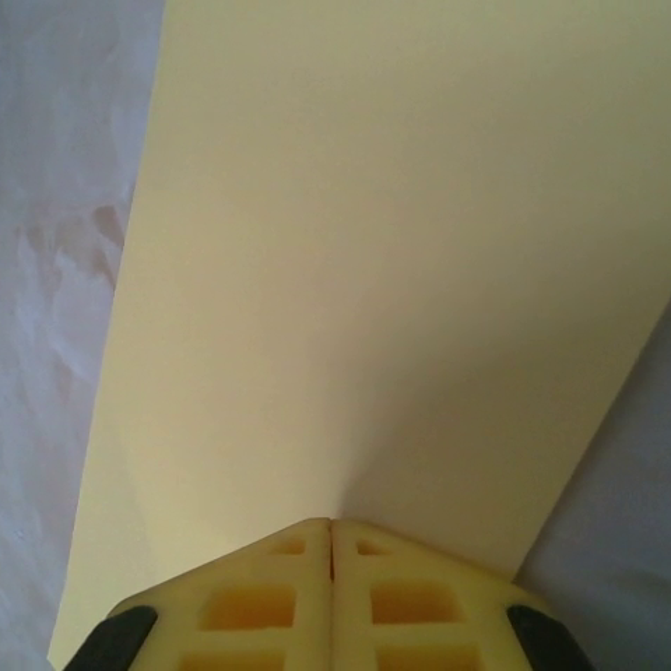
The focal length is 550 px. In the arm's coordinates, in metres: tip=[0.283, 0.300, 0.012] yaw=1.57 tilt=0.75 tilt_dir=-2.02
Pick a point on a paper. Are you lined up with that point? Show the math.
Paper: at (408, 252)
Where the gripper would land if lowered straight down: (338, 543)
Offset right in the image ≈ 0.013 m
Offset up in the image ≈ 0.050 m
Image right, in the arm's axes = (cos(yaw), sin(yaw)) = (cos(1.57), sin(1.57)) = (0.001, 1.000)
Image up, in the arm's axes = (-sin(yaw), cos(yaw)) = (-1.000, 0.001)
Move = offset right × image right + offset up × image up = 0.013 × (0.001, 1.000) + 0.050 × (-1.000, 0.001) = (-0.050, 0.013) m
New position = tip + move = (0.283, 0.300) + (-0.050, 0.013) = (0.233, 0.313) m
Distance to move = √((-0.050)² + 0.013²) = 0.052 m
Lined up (within 0.02 m)? 0.052 ≥ 0.02, so no
